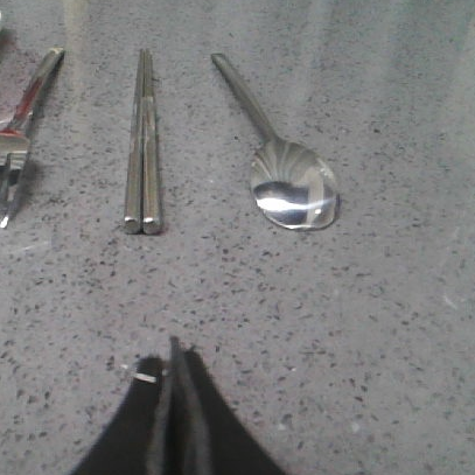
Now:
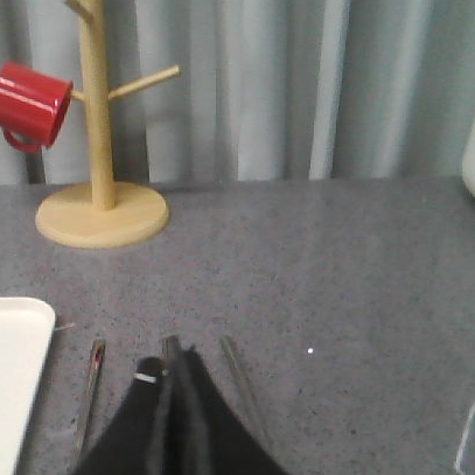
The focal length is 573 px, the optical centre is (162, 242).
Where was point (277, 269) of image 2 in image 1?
[282, 11]
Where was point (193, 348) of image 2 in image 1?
[176, 62]
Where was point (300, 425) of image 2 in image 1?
[309, 123]
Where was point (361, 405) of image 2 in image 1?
[385, 112]
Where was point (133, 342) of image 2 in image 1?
[101, 53]
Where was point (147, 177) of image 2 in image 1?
out of view
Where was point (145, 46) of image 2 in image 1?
out of view
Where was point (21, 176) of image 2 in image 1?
out of view
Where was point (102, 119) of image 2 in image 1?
out of view
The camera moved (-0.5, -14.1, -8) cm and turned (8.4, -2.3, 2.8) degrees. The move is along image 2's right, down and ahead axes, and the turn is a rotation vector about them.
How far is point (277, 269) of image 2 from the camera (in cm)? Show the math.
Match in image 1: (282, 11)
Lens distortion: small
Without the rotation = (282, 11) rotated by (-8.4, 2.3, -2.8) degrees = (291, 96)
Shift in y = 96 - 269 = -173 px
Pixels from centre = 96 - 242 = -146 px
Depth = (focal length * move down - pixels from centre * move ahead) / shift = (573 * (-14.1) - (-146) * (-8)) / (-173) = (-8079.3 - 1168) / (-173) = -9247.3 / (-173) = 53.5 cm
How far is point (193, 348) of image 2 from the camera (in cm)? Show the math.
Match in image 1: (176, 62)
Lens distortion: small
Without the rotation = (176, 62) rotated by (-8.4, 2.3, -2.8) degrees = (192, 150)
Shift in y = 150 - 348 = -198 px
Pixels from centre = 150 - 242 = -92 px
Depth = (focal length * move down - pixels from centre * move ahead) / shift = (573 * (-14.1) - (-92) * (-8)) / (-198) = (-8079.3 - 736) / (-198) = -8815.3 / (-198) = 44.5 cm
